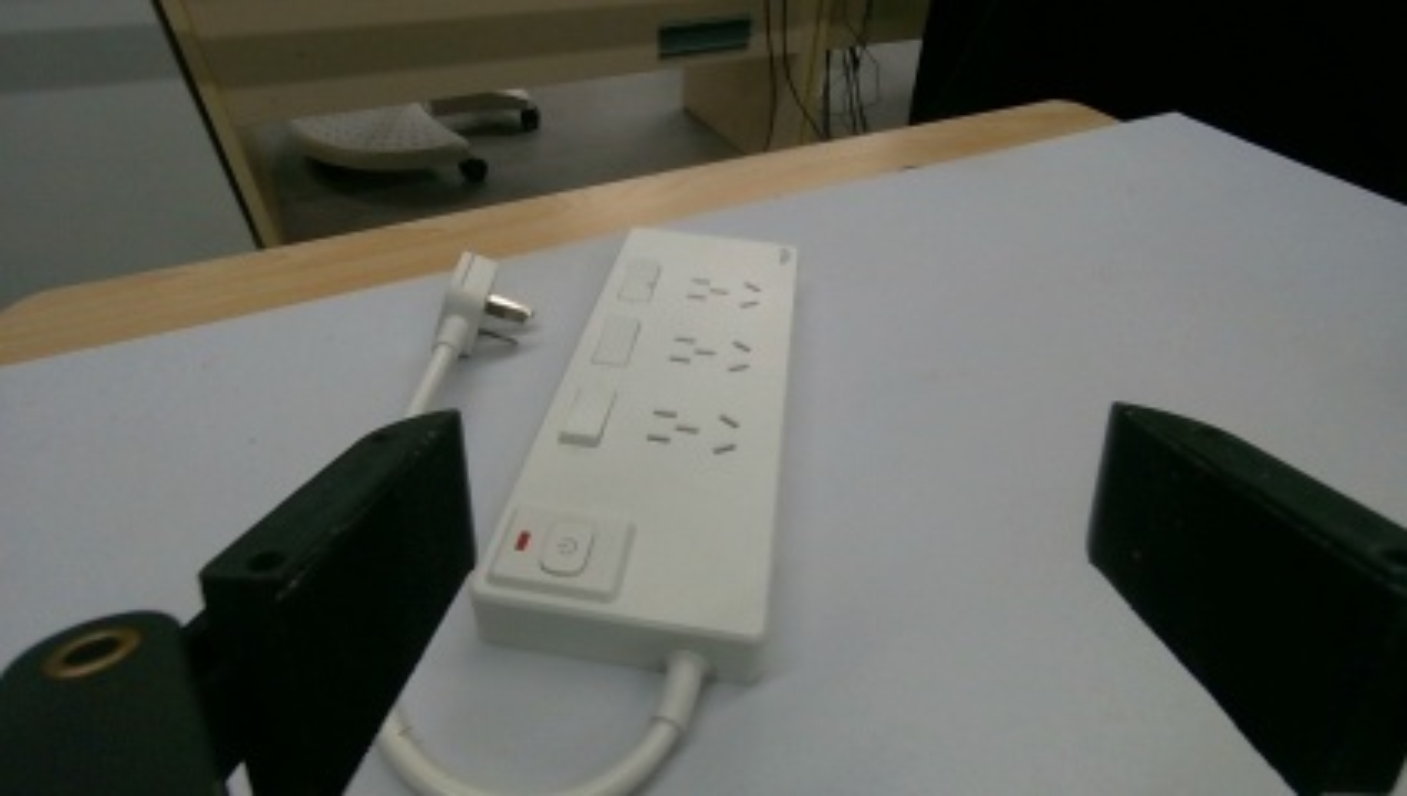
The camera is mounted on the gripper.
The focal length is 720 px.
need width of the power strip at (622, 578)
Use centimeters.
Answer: 8.3
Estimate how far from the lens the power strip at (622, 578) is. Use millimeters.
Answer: 210
